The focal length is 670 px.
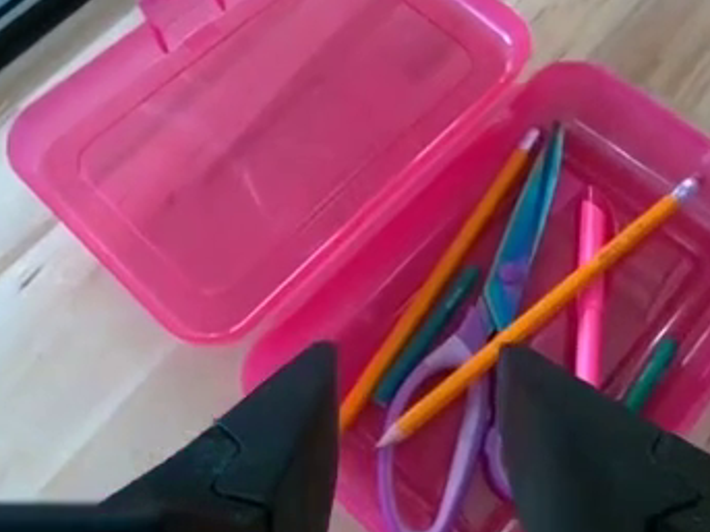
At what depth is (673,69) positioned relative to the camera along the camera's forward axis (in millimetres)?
351

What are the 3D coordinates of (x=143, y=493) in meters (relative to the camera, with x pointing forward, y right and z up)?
(0.062, -0.020, -0.021)

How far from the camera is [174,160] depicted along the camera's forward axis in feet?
1.095

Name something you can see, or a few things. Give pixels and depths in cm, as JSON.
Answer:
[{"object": "box", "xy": [383, 239], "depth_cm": 30.8}]

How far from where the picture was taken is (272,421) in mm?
77

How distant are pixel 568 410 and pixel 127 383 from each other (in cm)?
24.6

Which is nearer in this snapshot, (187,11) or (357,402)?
(357,402)

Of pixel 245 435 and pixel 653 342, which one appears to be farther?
pixel 653 342

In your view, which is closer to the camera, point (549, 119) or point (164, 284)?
point (164, 284)

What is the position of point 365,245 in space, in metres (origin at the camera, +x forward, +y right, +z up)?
(0.303, 0.005, 0.009)

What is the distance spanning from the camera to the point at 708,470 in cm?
6.5

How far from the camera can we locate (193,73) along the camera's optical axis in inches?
14.04

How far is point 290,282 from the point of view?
29.5 centimetres

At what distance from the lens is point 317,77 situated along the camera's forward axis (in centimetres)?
35.3

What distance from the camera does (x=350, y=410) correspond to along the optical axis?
0.279 metres

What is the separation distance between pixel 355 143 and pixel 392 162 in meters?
0.022

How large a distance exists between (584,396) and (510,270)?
0.219 metres

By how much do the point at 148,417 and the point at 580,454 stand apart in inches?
9.54
